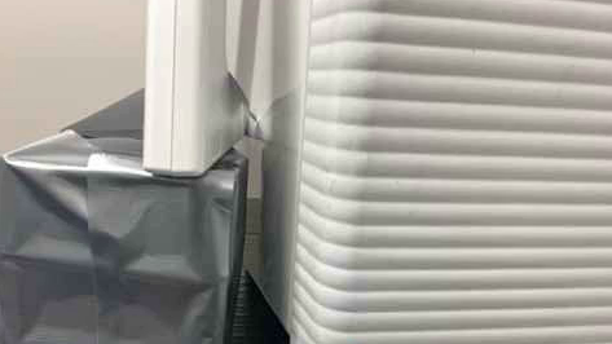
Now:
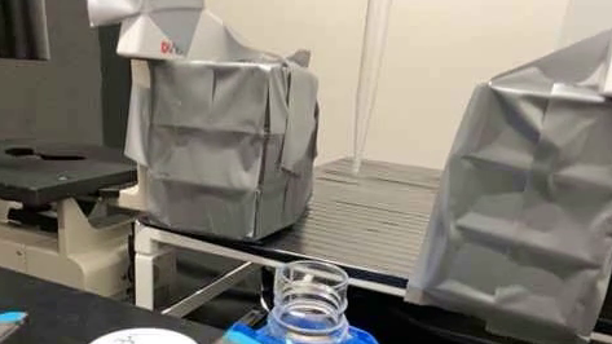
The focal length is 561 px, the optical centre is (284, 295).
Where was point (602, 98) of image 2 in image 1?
[149, 174]
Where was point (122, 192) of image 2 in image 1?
out of view
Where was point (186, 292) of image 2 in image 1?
out of view
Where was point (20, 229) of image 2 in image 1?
out of view
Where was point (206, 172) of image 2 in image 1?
out of view
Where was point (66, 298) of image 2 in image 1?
out of view
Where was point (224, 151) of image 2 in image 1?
out of view
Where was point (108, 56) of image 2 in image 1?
out of view
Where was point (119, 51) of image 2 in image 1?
out of view
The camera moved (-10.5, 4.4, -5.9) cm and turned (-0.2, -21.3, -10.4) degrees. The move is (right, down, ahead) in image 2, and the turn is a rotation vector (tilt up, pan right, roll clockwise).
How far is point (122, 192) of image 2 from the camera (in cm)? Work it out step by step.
Same point in image 1: out of view, so can't triangulate
Depth by eye ≈ 43.6 cm
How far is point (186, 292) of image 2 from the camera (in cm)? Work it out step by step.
Same point in image 1: out of view, so can't triangulate
Depth by eye ≈ 51.3 cm
